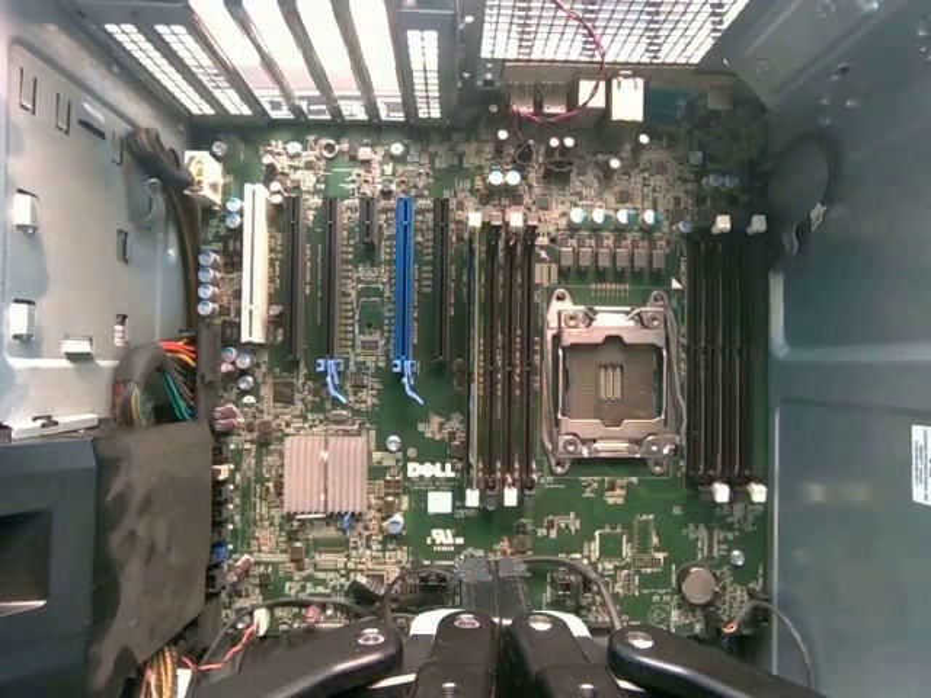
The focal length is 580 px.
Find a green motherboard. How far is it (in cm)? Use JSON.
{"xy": [610, 553], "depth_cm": 32.5}
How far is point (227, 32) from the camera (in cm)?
23.7
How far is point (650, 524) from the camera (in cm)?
32.6
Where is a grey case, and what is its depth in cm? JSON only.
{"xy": [844, 365], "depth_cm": 26.7}
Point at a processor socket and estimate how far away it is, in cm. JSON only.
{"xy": [610, 380], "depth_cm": 32.4}
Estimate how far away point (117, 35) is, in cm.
23.6
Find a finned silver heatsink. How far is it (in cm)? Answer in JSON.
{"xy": [325, 471], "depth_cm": 31.5}
